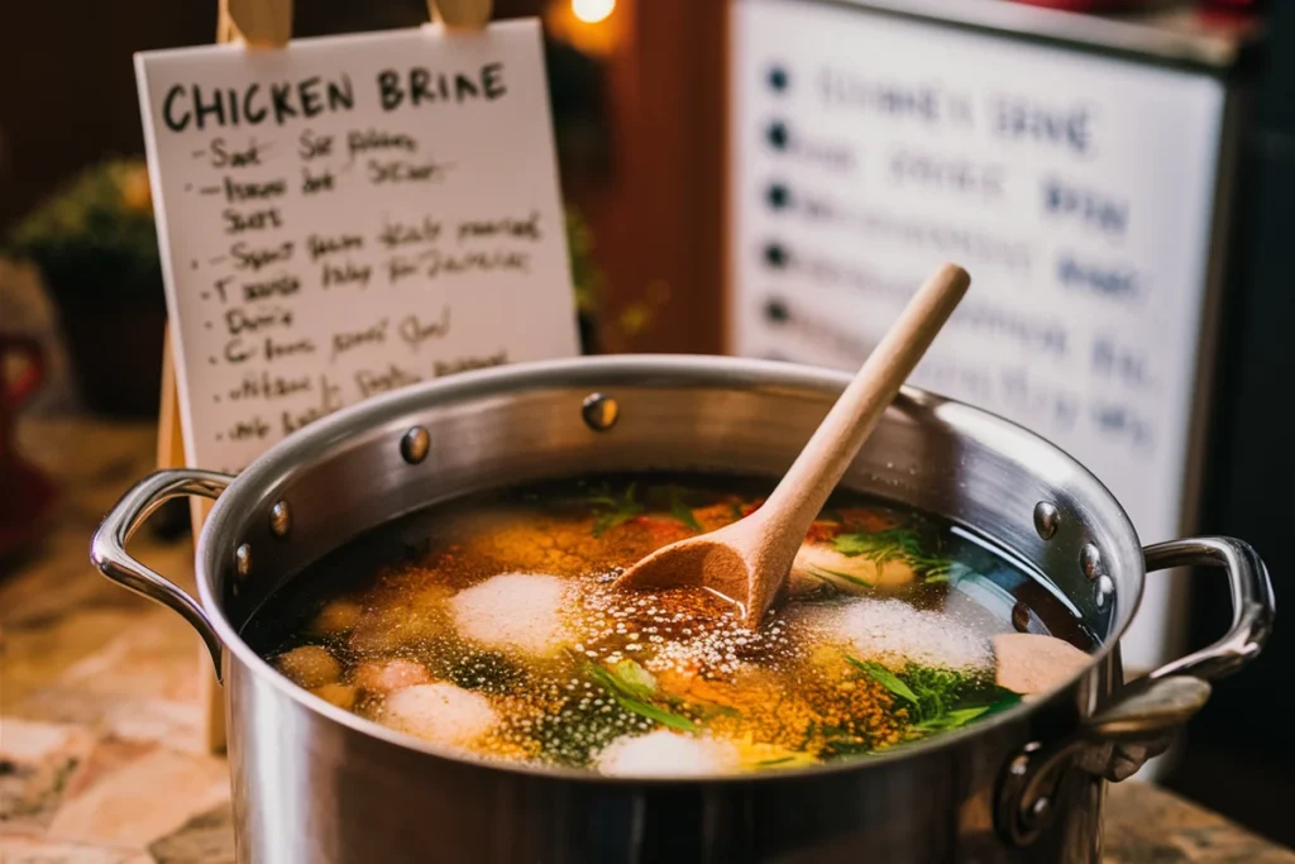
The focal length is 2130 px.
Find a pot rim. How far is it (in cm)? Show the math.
Pixel: (641, 375)
Endpoints: (214, 518), (1140, 543)
Span in pixels = sqrt((1140 - 214)^2 + (543 - 518)^2) = 926 px
True span: about 33.8 cm
Depth = focal length * true span / span in pixels = 2130 * 33.8 / 926 = 77.7 cm
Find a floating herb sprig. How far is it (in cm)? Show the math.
Pixel: (939, 696)
Endpoints: (846, 658), (1016, 703)
Span in pixels = sqrt((1016 - 846)^2 + (703 - 658)^2) = 176 px
True span: about 5.7 cm
Depth = focal length * true span / span in pixels = 2130 * 5.7 / 176 = 69.0 cm
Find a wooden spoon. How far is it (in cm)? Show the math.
Pixel: (811, 477)
Endpoints: (707, 588), (969, 277)
Span in pixels = sqrt((969 - 707)^2 + (588 - 277)^2) = 407 px
True span: about 14.2 cm
Depth = focal length * true span / span in pixels = 2130 * 14.2 / 407 = 74.3 cm
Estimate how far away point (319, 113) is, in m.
0.837
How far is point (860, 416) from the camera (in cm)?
75.9
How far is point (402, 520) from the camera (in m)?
0.795
